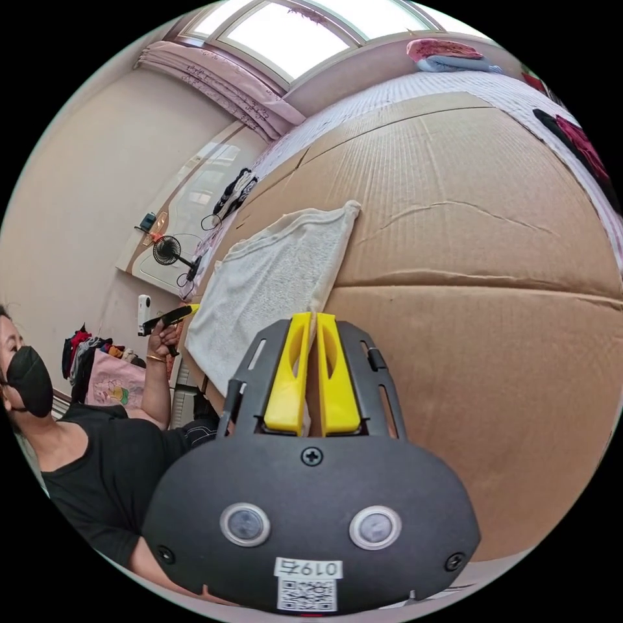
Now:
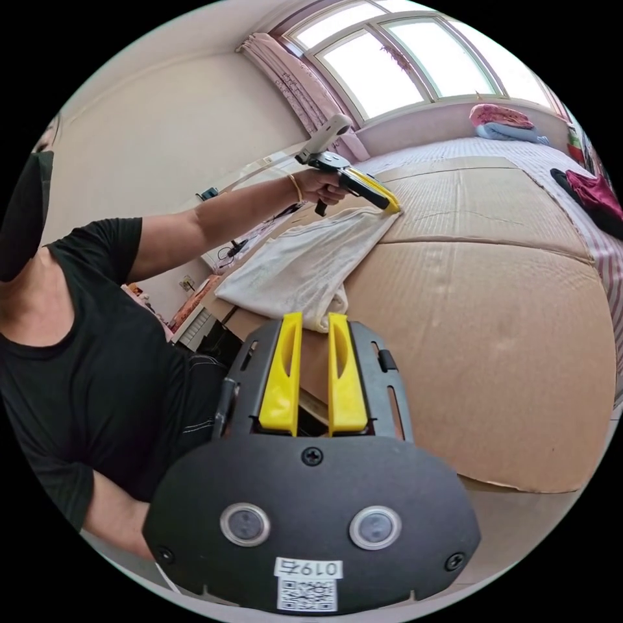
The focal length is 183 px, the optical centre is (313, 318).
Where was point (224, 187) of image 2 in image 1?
[160, 207]
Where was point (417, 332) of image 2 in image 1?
hidden
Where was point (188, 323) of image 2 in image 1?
[178, 364]
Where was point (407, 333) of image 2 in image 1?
hidden
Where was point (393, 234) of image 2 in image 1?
[353, 265]
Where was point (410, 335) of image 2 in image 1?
hidden
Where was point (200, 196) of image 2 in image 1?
[139, 228]
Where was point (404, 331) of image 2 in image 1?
hidden
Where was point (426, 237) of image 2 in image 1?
[404, 273]
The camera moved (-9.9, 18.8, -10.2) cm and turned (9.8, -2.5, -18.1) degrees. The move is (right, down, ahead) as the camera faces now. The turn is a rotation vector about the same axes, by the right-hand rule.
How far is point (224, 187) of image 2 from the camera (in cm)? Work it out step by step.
Match in image 1: (160, 207)
Lens distortion: too large to triangulate
Estimated depth ≈ 174.2 cm
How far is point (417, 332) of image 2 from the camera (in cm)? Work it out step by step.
Match in image 1: hidden, so can't triangulate
Estimated depth ≈ 21.2 cm
